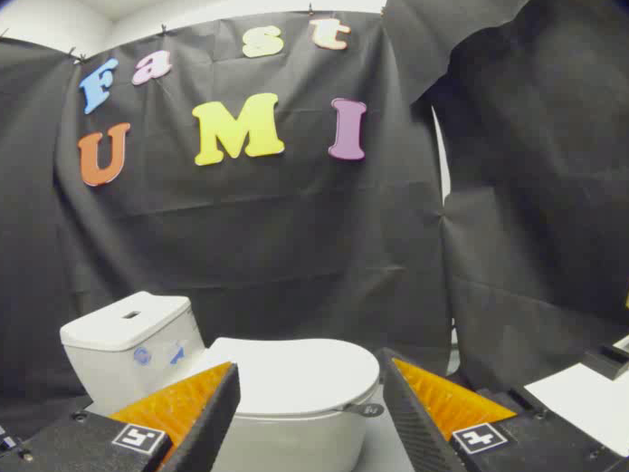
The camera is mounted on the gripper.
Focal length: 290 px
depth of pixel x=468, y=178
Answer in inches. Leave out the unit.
33.8
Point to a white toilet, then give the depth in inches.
x=271, y=436, 15.4 inches
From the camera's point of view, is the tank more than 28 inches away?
no
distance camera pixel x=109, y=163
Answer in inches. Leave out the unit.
45.5
